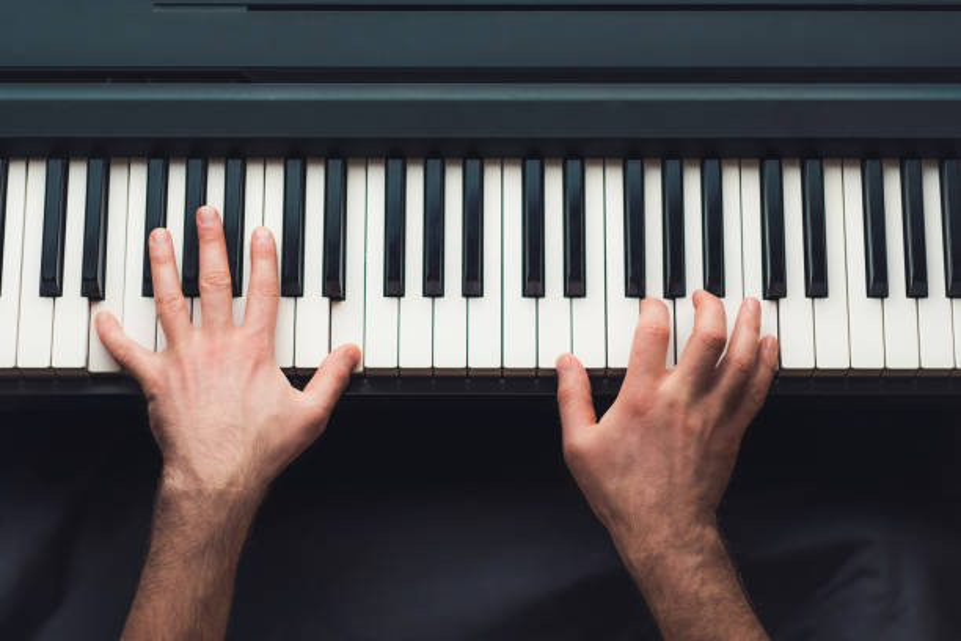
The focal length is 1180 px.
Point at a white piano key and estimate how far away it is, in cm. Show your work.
Pixel: (112, 264)
Opposite edges: (101, 371), (123, 159)
Size in the image = √((123 - 101)² + (371 - 159)²) = 213 px
Actual size ≈ 14.4 cm
Distance from the camera = focal length · actual size / size in the image = 1180 · 14.4 / 213 = 79.8 cm
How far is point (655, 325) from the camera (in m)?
0.765
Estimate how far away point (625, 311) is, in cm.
78.8
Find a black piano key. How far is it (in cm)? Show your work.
Pixel: (95, 231)
Opposite edges: (93, 299), (98, 159)
Size in the image = √((98 - 93)² + (299 - 159)²) = 140 px
Actual size ≈ 9.4 cm
Distance from the camera = focal length · actual size / size in the image = 1180 · 9.4 / 140 = 79.2 cm
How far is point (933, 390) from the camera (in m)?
0.790
